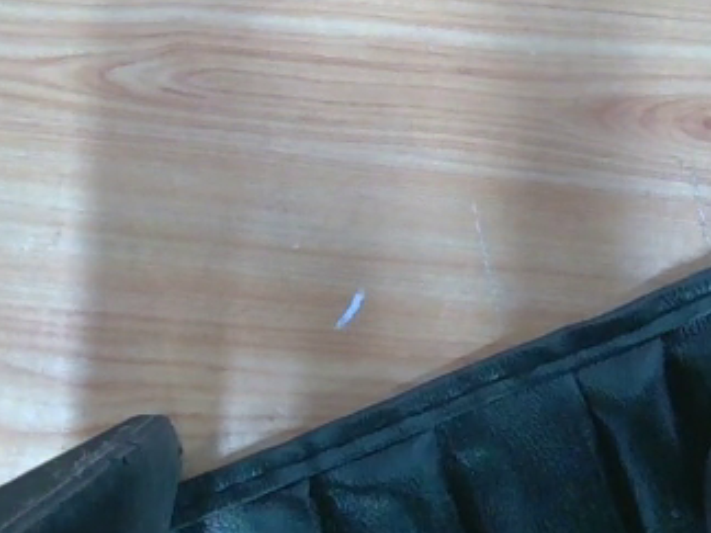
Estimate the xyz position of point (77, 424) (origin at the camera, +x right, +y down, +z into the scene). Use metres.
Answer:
(-0.044, 0.026, 0.155)

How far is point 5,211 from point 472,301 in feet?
0.243

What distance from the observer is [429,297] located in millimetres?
151

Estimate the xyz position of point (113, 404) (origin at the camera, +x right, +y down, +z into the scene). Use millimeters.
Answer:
(-38, 22, 155)

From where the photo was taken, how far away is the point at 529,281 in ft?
0.493

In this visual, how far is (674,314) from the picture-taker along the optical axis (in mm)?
148

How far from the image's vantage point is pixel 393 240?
15.1cm

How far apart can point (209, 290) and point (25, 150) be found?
3.5cm

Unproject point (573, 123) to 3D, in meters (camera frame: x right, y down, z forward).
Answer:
(0.035, -0.022, 0.149)

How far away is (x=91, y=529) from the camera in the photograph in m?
0.115

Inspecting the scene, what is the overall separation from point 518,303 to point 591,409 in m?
0.020

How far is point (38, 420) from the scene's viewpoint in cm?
15.5

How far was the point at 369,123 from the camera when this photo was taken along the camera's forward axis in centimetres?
15.0

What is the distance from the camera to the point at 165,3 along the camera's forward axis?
0.150m

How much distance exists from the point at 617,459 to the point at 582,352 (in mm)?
18

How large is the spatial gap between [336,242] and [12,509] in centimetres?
6.6

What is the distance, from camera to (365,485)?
0.150 meters

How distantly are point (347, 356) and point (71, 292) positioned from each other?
0.045 m
